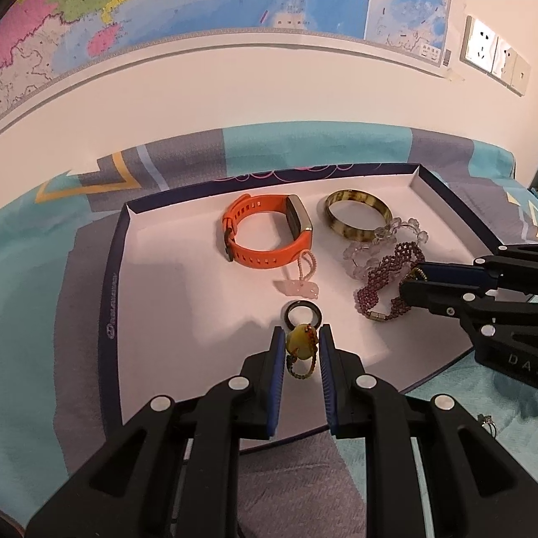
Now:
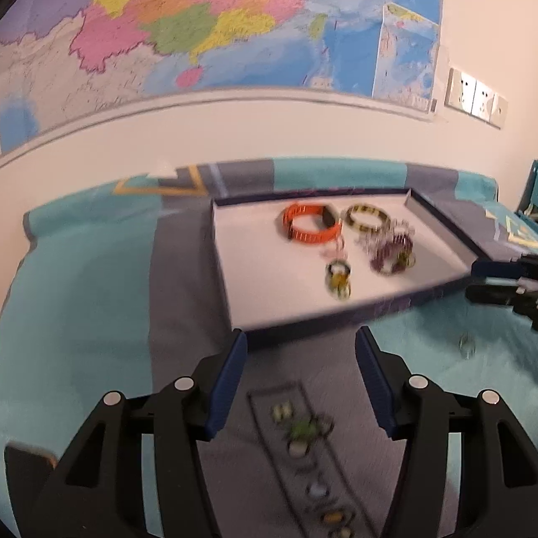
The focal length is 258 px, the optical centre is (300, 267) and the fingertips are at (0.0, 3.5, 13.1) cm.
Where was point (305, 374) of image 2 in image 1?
[241, 500]
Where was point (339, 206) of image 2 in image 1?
[314, 194]
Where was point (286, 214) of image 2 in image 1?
[226, 216]
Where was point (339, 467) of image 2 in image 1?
out of view
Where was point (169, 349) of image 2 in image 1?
[74, 437]
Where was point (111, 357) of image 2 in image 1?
[31, 437]
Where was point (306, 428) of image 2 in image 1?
out of view
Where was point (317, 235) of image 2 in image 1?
[270, 254]
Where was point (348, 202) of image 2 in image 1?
[329, 187]
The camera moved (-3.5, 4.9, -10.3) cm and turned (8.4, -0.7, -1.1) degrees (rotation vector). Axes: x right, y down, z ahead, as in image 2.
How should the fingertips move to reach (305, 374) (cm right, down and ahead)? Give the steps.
Match in image 1: (241, 500)
Lens distortion: too large to triangulate
Estimated depth ≈ 17.0 cm
Right of the camera ≈ 0.4 cm
Down from the camera ≈ 7.5 cm
From the fingertips = (right, down, depth) - fingertips = (0.4, 7.5, 17.0) - (0.0, 3.5, 13.1) = (0.4, 4.0, 3.9) cm
Would closing now pinch that exact spot? no
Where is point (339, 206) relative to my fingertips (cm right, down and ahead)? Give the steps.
Match in image 1: (314, 194)
Lens distortion: small
Without the rotation = (314, 194) rotated by (-8.4, 0.7, 1.1) degrees = (318, 234)
Disparity in y = 234 - 206 = 28 px
Pixels from centre = 234 - 267 = -33 px
Depth = (focal length · move down - pixels from centre · move ahead) / disparity = (258 · 4.9 - (-33) · (-10.3)) / 28 = (1264.2 - 339.9) / 28 = 924.3 / 28 = 33.0 cm
Right of the camera ≈ 5.1 cm
Down from the camera ≈ -8.0 cm
From the fingertips = (right, down, depth) - fingertips = (5.1, -8.0, 33.0) - (0.0, 3.5, 13.1) = (5.1, -11.5, 19.9) cm
Would closing now pinch that exact spot? no
